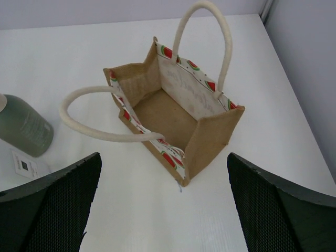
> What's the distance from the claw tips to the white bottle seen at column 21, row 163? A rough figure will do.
300 mm
